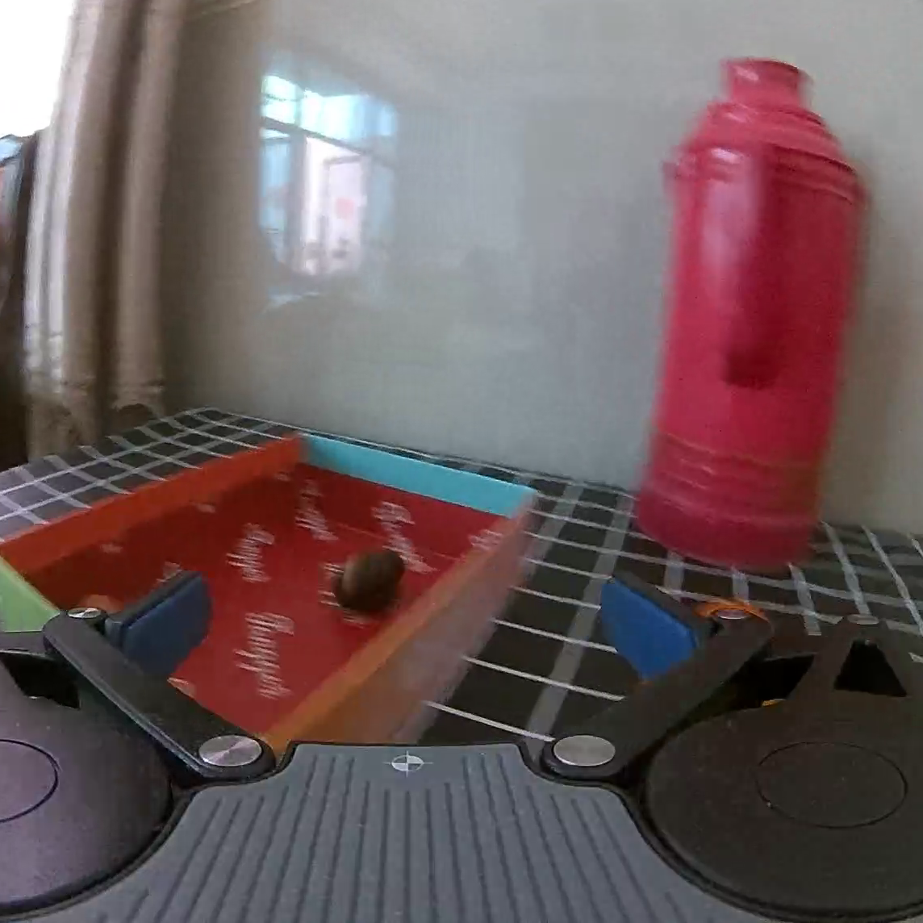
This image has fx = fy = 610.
The dark brown fruit — how wide is it in reality?
1: 0.031 m 2: 0.052 m
1
please estimate depth for the tall red thermos
1: 0.323 m 2: 0.588 m 3: 1.068 m 4: 0.178 m
1
Which of the shallow red-lined box and the dark brown fruit is the camera farther from?
1: the dark brown fruit 2: the shallow red-lined box
2
